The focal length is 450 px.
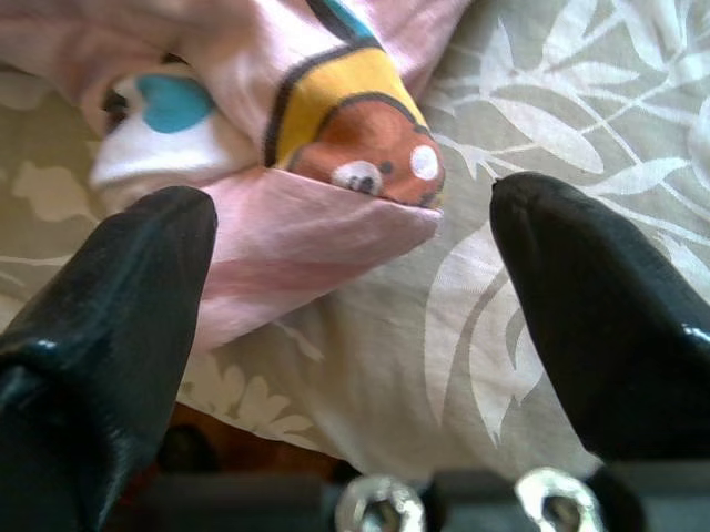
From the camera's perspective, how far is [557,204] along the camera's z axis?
76 mm

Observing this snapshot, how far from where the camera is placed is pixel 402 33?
0.14 m

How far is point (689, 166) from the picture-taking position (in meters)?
0.15

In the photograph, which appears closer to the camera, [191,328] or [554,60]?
[191,328]

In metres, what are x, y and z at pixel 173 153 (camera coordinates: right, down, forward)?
(-0.055, -0.034, 0.139)

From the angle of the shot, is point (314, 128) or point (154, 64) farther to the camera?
point (154, 64)

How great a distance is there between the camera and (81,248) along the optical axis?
0.217ft

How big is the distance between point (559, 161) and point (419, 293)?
6.9 centimetres

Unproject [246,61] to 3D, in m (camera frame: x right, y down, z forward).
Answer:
(-0.028, -0.055, 0.121)

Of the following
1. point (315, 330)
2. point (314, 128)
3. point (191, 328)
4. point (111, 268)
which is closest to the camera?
point (111, 268)

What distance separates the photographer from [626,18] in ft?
0.53

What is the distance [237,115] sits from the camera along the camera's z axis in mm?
126

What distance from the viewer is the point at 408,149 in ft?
0.39

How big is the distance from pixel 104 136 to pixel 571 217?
161 mm

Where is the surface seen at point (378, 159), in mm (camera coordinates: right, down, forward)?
(8, -27, 115)

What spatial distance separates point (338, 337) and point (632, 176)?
0.399ft

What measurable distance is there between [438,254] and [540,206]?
8.5cm

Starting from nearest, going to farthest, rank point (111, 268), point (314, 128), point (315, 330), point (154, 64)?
point (111, 268) → point (314, 128) → point (154, 64) → point (315, 330)

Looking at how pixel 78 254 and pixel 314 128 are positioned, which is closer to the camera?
pixel 78 254

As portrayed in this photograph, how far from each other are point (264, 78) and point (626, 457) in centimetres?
11.5

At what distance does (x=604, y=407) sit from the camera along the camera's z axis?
2.61 inches

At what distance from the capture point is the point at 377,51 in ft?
0.41

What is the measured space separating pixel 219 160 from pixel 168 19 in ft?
0.14
